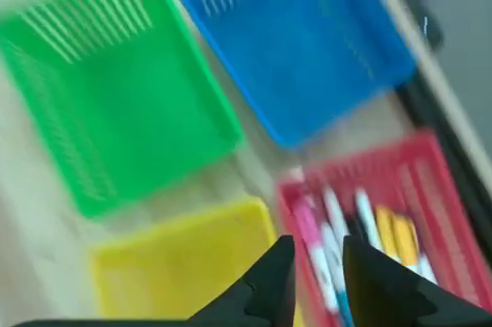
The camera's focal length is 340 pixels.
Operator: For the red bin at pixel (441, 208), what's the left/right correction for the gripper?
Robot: 109 mm to the right
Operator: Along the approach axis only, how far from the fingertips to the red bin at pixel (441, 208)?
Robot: 141 mm
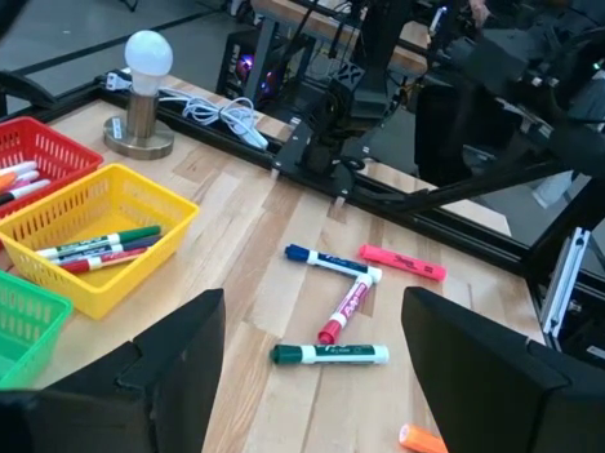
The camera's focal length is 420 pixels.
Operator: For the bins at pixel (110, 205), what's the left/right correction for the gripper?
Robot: 199 mm to the left
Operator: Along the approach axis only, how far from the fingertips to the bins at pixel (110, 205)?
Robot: 348 mm
